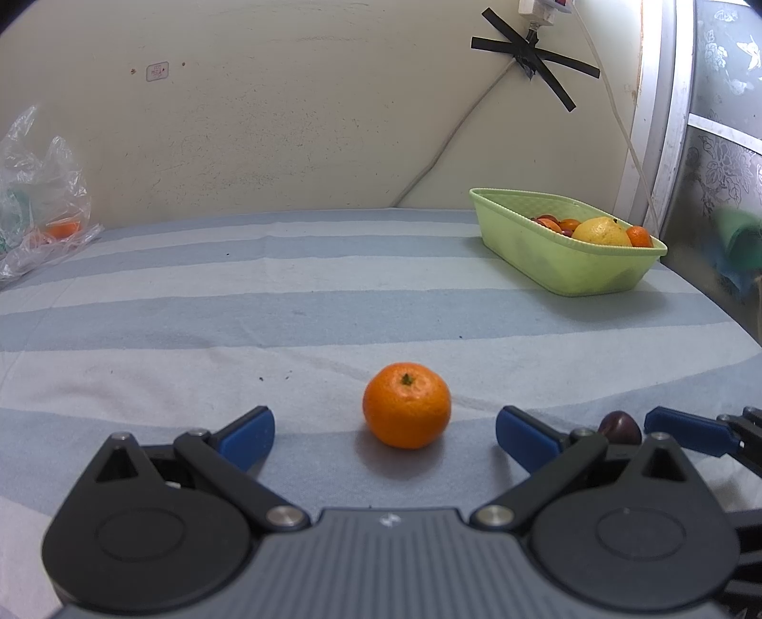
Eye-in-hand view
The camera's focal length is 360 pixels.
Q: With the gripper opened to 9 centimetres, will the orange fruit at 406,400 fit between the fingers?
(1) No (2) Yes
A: 2
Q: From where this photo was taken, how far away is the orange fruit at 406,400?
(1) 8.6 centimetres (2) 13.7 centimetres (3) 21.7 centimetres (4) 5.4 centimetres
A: 2
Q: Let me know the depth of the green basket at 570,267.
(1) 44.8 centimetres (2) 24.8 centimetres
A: 2
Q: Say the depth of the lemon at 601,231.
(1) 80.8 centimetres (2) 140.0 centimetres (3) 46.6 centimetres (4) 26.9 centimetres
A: 4
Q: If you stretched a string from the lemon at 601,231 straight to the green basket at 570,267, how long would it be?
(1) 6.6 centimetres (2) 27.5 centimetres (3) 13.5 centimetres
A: 1
